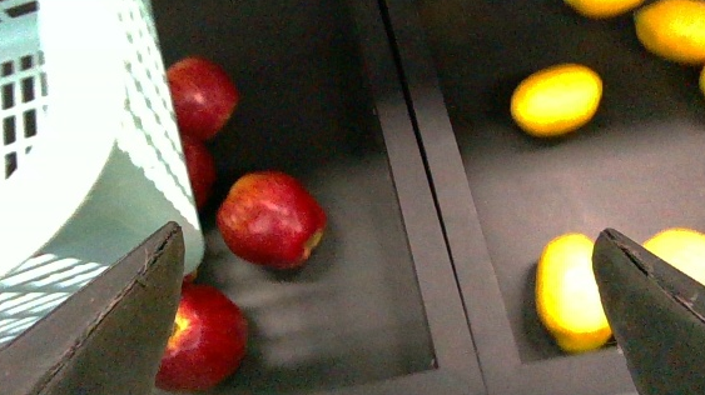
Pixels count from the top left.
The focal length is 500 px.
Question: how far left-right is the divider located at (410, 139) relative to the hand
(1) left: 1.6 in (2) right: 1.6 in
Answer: (2)

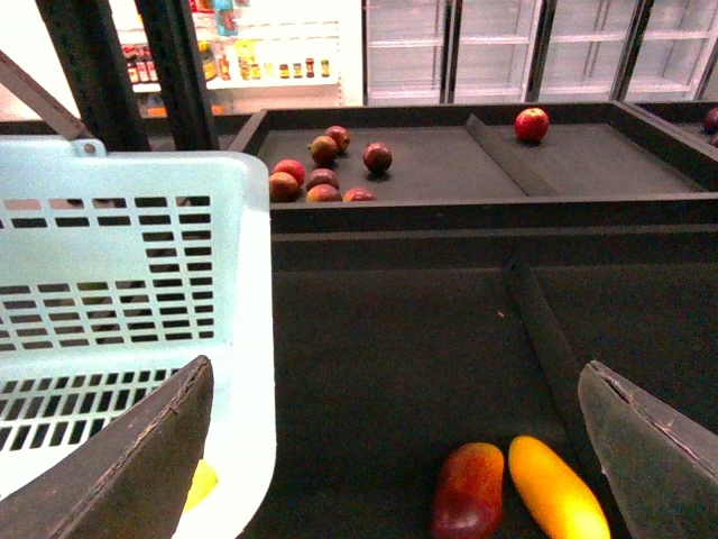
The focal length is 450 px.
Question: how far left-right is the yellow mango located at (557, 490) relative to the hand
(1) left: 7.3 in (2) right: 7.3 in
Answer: (2)

